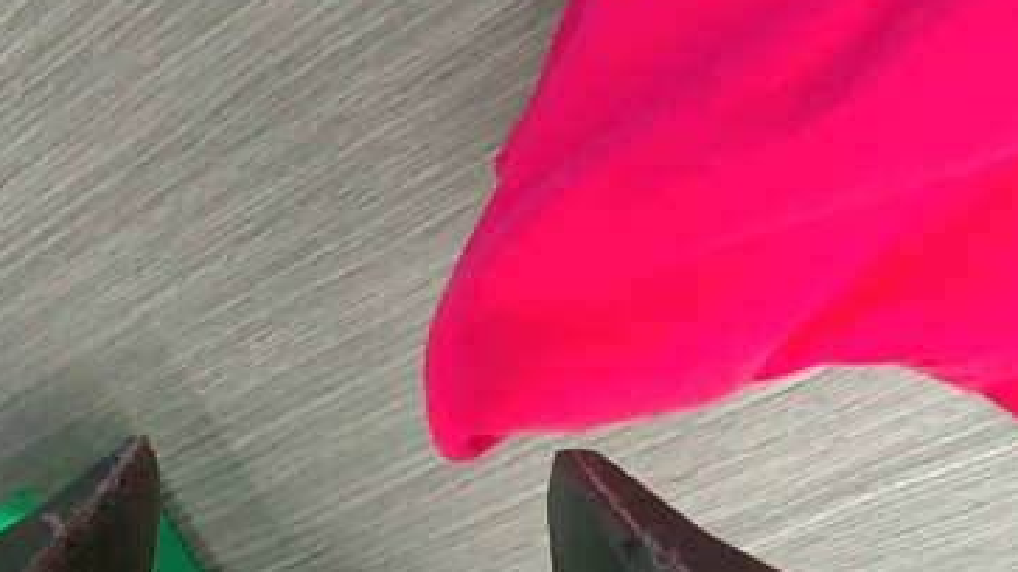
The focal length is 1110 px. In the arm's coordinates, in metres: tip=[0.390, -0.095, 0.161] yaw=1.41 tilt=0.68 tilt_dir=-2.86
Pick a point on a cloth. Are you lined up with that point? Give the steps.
Cloth: at (985, 194)
Where the gripper would land if lowered straight down: (551, 254)
Error right in the image ≈ 0.092 m
Error up in the image ≈ 0.024 m
Image right, in the arm's axes = (cos(yaw), sin(yaw)) = (cos(1.41), sin(1.41)) = (0.160, 0.987)
Image up, in the arm's axes = (-sin(yaw), cos(yaw)) = (-0.987, 0.160)
Move = error right × image right + error up × image up = 0.092 × (0.160, 0.987) + 0.024 × (-0.987, 0.160) = (-0.009, 0.095) m
Goal = tip + move = (0.390, -0.095) + (-0.009, 0.095) = (0.381, 0.000) m
Length of the move = √((-0.009)² + 0.095²) = 0.095 m
Lined up (within 0.02 m)? 0.095 ≥ 0.02, so no
